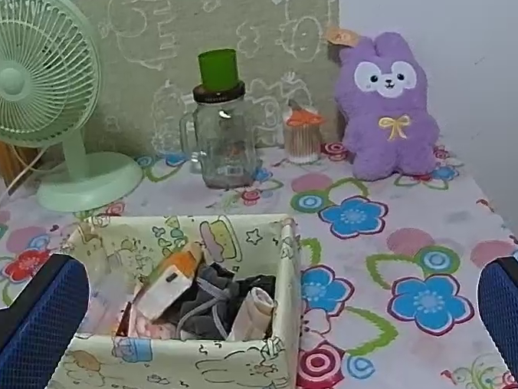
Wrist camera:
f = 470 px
Query: If the image were mirrored left-to-right, which side would the green fan be on relative to the purple plush, right or left?
Result: right
Query: From the camera's viewpoint, would 'go left of the purple plush' be a good hint for finding the green fan?
Result: yes
